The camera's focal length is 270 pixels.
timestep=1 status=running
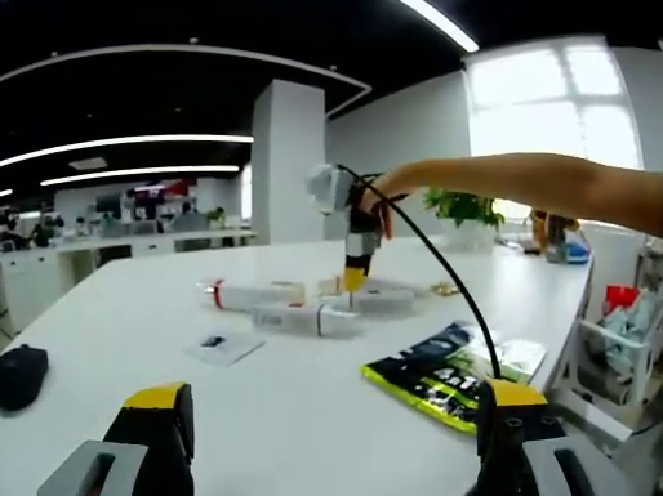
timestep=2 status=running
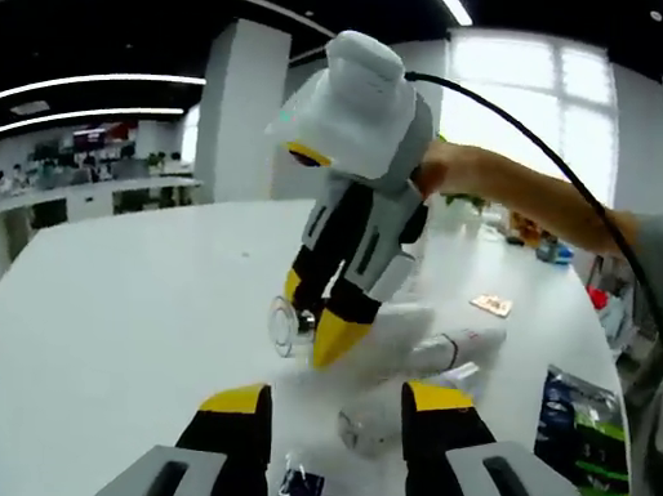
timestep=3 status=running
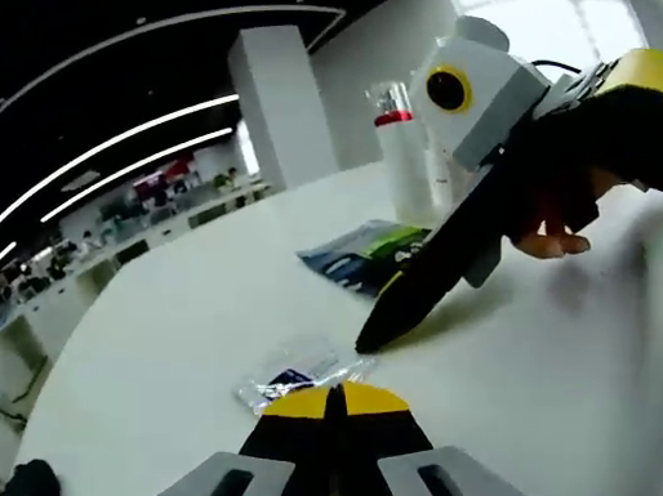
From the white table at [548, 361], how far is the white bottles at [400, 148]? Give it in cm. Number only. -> 25.1
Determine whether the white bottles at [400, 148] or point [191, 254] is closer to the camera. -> white bottles at [400, 148]
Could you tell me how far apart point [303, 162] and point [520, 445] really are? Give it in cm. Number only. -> 299.0
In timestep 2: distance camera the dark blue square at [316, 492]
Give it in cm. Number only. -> 10.5
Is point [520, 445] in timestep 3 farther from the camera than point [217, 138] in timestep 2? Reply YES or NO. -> NO
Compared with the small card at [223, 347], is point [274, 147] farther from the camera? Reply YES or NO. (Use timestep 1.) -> YES
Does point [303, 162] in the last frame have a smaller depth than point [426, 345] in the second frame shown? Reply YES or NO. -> NO
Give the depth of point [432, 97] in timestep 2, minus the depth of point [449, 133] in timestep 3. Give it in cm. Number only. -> 212.4
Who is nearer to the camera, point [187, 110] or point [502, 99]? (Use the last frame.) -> point [502, 99]
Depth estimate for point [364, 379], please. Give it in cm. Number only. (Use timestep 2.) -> 20.7
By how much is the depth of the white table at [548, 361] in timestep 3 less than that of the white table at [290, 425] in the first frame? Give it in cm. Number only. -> 5.2
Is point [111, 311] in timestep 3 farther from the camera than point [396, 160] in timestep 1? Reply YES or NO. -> NO
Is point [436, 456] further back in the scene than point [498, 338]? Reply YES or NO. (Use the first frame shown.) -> NO
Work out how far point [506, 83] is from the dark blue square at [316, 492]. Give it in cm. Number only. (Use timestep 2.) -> 282.8
